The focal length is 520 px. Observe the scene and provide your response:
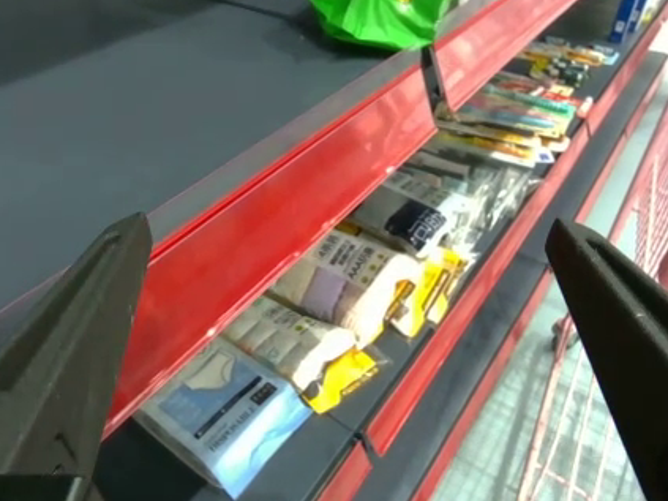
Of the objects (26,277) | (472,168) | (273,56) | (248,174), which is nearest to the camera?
(26,277)

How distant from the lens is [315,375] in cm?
59.2

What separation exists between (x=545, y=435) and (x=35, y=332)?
3.919ft

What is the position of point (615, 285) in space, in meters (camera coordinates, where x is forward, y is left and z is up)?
(0.109, -0.057, -0.007)

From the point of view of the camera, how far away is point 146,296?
0.170 meters

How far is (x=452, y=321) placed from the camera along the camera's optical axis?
2.353 ft

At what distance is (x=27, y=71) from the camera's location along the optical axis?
27.1 centimetres

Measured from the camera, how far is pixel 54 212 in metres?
0.185

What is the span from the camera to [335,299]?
0.659 metres

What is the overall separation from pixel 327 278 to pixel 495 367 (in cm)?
63.5

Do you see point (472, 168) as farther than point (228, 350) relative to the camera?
Yes

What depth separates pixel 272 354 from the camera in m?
0.601

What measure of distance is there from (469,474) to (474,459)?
0.123ft

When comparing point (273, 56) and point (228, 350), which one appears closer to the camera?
point (273, 56)

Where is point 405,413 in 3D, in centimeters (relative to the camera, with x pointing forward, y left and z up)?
(63.8, -8.6, -19.7)

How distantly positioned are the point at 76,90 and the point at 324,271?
0.454 metres

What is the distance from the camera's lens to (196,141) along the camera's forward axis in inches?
8.56
